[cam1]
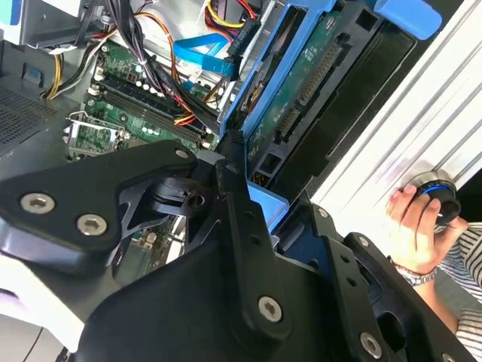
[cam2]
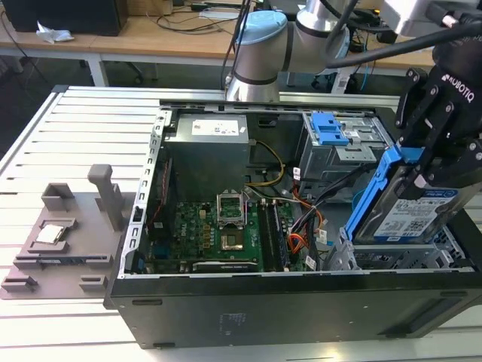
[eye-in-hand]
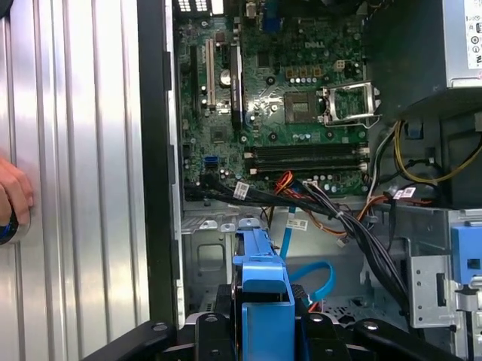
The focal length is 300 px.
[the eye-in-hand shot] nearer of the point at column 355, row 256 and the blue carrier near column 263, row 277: The blue carrier near column 263, row 277.
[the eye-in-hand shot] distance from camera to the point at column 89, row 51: 0.41 metres.
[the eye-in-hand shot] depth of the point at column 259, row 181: 0.39 metres.
